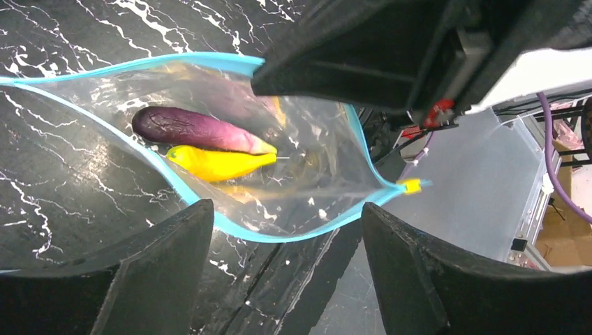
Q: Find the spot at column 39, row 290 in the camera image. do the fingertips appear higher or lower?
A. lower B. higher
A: B
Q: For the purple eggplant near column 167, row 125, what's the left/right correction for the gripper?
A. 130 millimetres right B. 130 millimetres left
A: B
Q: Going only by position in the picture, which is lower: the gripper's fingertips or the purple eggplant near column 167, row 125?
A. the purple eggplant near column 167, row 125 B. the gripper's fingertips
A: B
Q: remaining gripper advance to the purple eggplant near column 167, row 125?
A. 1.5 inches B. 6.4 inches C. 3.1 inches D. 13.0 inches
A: B
